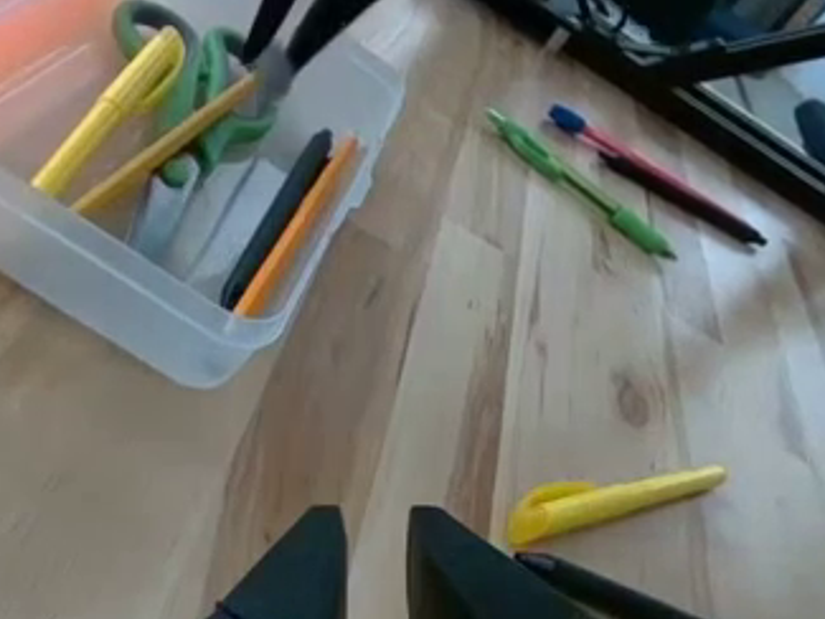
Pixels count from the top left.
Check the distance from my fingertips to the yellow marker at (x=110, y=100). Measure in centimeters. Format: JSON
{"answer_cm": 23.4}
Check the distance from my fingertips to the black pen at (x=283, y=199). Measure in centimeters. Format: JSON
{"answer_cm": 23.0}
